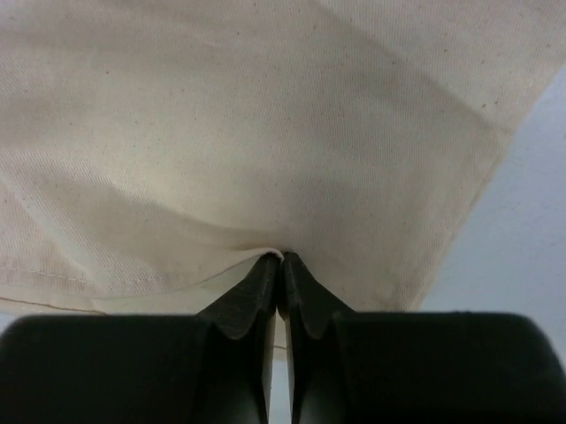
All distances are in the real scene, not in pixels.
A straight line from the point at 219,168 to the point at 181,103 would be 27 mm long.
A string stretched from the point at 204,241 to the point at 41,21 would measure 95 mm.
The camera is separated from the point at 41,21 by 112 mm.
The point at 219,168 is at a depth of 136 mm.
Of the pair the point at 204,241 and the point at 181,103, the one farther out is the point at 204,241.
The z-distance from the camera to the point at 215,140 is 132 mm.
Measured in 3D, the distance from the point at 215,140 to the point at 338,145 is 47 mm.
